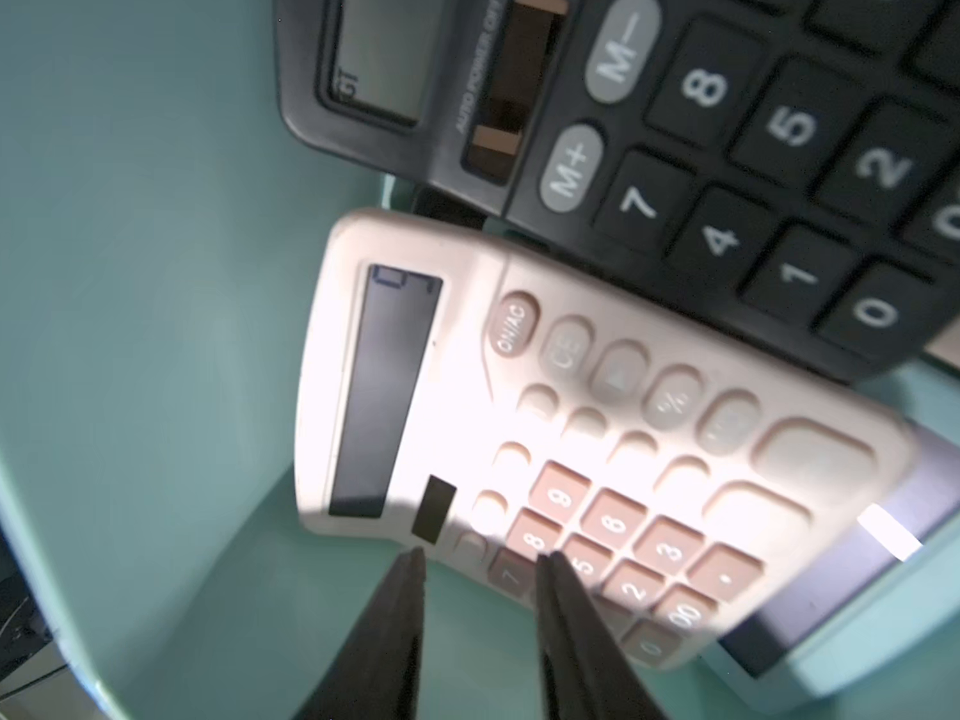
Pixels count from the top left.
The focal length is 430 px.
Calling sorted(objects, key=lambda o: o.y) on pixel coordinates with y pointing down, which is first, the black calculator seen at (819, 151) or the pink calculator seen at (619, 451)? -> the black calculator
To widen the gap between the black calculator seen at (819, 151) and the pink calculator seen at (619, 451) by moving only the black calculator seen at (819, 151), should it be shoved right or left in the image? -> right
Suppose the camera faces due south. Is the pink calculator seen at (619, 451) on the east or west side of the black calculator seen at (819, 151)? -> east
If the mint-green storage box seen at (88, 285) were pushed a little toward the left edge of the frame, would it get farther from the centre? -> yes
